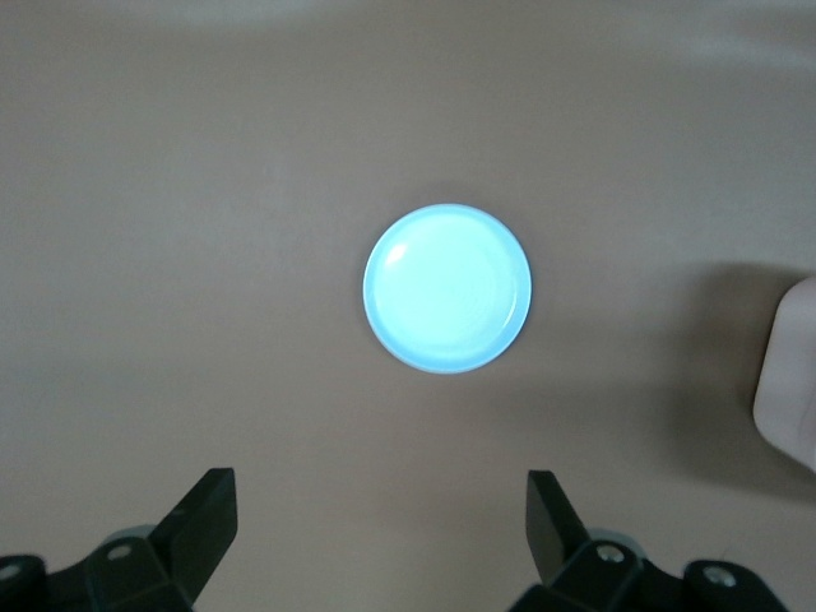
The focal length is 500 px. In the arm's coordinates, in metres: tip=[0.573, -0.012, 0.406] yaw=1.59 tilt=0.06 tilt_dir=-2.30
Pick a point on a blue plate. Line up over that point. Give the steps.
Blue plate: at (446, 281)
Going straight down, the gripper lands at: (419, 349)
Error right in the picture ≈ 0.031 m
Error up in the picture ≈ 0.077 m
Picture right, in the arm's axes = (cos(yaw), sin(yaw)) = (cos(1.59), sin(1.59)) = (-0.019, 1.000)
Picture up, in the arm's axes = (-sin(yaw), cos(yaw)) = (-1.000, -0.019)
Move = error right * picture right + error up * picture up = 0.031 * (-0.019, 1.000) + 0.077 * (-1.000, -0.019) = (-0.078, 0.030) m
Target = tip + move = (0.573, -0.012) + (-0.078, 0.030) = (0.495, 0.018) m
Distance to move = sqrt((-0.078)^2 + 0.030^2) = 0.084 m
Lined up before the move (within 0.02 m)? 0.084 >= 0.02, so no
